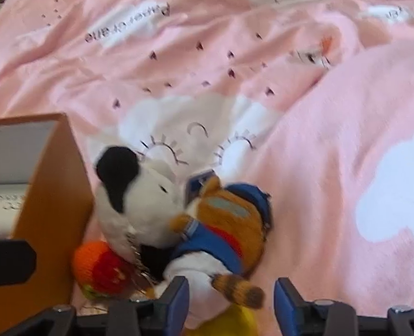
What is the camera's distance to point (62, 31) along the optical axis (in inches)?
25.38

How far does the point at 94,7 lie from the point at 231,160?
50.5cm

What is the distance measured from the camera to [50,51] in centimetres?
62.8

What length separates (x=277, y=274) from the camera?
26.4 cm

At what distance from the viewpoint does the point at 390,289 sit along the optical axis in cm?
19.1

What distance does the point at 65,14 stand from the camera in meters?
0.656

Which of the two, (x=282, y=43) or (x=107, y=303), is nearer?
(x=107, y=303)

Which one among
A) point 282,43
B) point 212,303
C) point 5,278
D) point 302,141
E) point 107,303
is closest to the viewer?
point 5,278

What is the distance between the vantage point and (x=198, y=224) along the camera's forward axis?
247 mm

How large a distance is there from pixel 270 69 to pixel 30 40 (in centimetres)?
50.8

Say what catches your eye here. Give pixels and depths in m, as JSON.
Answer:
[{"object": "pink duvet", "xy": [381, 94], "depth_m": 0.286}, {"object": "orange box", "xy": [48, 213], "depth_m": 0.252}]

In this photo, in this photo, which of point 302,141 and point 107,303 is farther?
point 302,141

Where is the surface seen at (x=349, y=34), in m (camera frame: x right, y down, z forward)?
(0.231, -0.227, 0.532)

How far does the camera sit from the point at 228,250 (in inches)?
9.49

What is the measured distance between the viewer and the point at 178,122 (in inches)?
15.75

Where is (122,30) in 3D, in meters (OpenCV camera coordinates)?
(-0.159, -0.257, 0.616)

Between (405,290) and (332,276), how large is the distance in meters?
0.064

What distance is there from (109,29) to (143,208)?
497 mm
